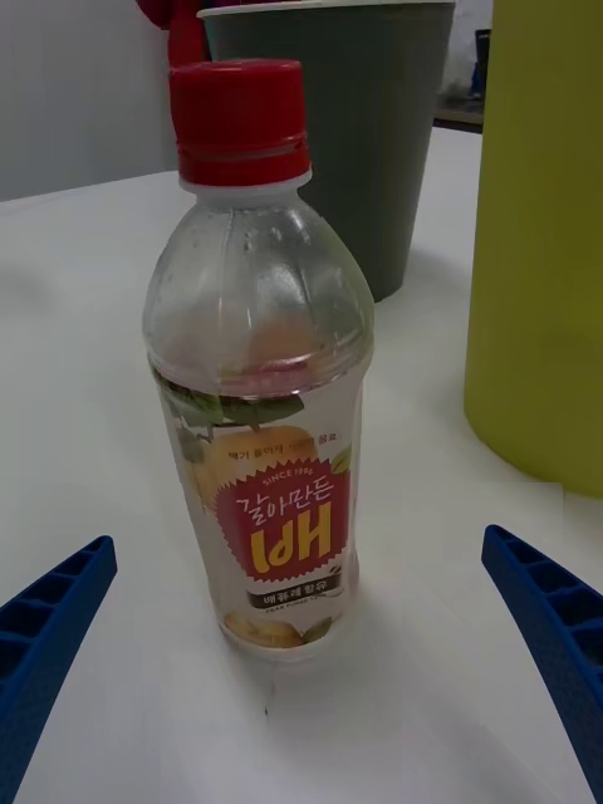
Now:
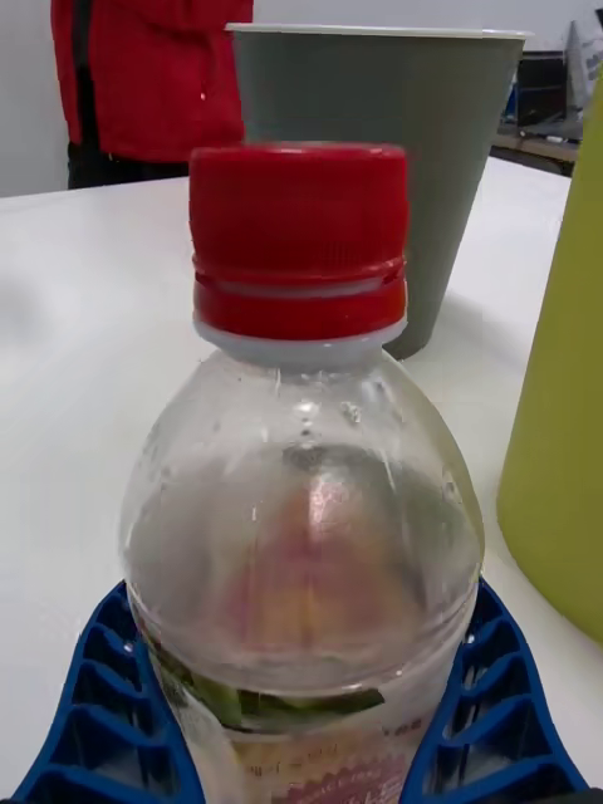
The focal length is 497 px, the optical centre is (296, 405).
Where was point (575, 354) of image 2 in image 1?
[497, 240]
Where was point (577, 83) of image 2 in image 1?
hidden
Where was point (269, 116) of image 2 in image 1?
hidden
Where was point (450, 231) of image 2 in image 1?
[405, 179]
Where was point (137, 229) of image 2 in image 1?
[124, 219]
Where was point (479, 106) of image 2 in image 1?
[416, 63]
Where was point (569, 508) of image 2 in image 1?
[509, 372]
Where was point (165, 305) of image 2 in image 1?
hidden
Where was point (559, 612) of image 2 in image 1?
[515, 470]
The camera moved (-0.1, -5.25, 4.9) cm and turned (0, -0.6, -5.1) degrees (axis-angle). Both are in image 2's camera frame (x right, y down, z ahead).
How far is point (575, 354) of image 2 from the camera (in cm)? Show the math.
In image 1: (497, 240)
Lens distortion: small
Corrected for the turn = (497, 240) rotated by (0, 0.6, 5.1) degrees = (517, 258)
Disparity in y = 258 - 354 = -96 px
Pixels from centre = 258 - 405 = -147 px
Depth = (focal length · move down - pixels from centre · move ahead) / disparity = (497 · (-5.25) - (-147) · 4.9) / (-96) = (-2609.25 - (-720.3)) / (-96) = -1888.95 / (-96) = 19.7 cm
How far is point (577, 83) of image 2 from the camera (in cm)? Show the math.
In image 1: hidden, so can't triangulate
Depth by eye ≈ 193.4 cm
